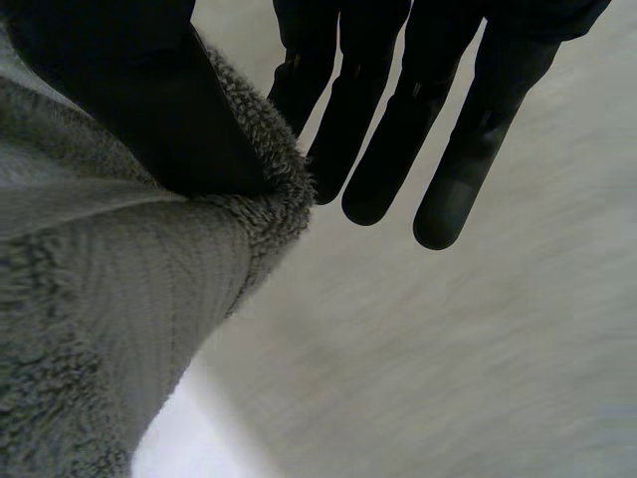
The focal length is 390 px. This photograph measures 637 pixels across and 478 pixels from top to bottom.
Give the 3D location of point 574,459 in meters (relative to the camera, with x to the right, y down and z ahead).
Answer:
(0.325, 0.280, 0.487)

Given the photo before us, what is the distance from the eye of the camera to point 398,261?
0.517 m

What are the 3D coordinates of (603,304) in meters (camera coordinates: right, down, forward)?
(0.353, 0.084, 0.475)

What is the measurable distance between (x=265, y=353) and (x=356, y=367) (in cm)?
12.8

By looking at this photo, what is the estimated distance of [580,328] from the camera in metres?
0.481

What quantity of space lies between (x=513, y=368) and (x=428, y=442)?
0.147m

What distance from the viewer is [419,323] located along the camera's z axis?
51.3 centimetres

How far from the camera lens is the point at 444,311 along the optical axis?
0.508m

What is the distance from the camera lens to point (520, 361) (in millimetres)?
494

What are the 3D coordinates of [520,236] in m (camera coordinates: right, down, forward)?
(0.258, 0.001, 0.490)

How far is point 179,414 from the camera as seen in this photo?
455 mm

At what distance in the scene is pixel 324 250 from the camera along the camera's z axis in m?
0.533

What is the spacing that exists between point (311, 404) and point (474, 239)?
12.24 inches

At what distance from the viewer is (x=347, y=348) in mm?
528

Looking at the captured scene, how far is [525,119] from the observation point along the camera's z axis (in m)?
0.485

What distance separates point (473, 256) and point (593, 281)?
0.144 m

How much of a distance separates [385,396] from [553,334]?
227 millimetres

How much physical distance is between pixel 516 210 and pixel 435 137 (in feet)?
0.448
